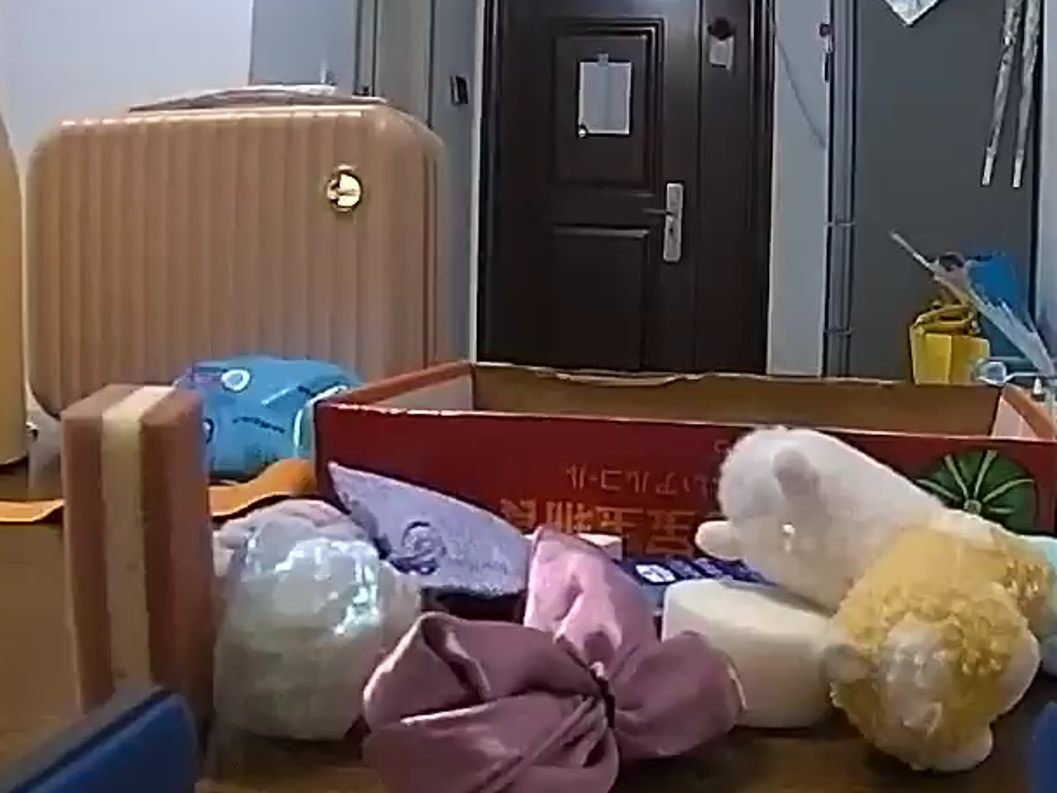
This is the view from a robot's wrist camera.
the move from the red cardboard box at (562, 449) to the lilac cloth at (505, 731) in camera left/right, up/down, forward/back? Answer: Left 0.002 m, down 0.054 m and back 0.259 m
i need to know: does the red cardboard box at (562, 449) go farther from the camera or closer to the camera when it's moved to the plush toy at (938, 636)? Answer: Closer
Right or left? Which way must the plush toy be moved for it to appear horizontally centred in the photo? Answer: Left
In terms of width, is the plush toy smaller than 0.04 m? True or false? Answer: False
